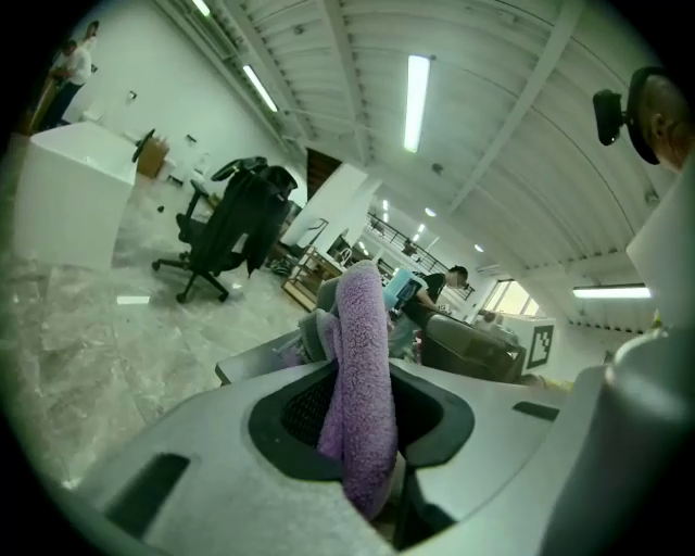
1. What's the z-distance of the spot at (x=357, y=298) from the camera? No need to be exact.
0.1 metres
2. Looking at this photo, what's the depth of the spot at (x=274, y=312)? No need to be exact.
1.7 metres
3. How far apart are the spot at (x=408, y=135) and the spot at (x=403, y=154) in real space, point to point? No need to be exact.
0.9 metres
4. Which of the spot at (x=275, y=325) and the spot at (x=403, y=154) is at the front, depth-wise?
the spot at (x=275, y=325)
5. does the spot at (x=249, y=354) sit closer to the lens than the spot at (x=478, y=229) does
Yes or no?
yes
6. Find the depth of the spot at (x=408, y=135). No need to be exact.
1.6 metres
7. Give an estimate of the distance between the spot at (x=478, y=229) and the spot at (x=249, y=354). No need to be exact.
3.5 metres
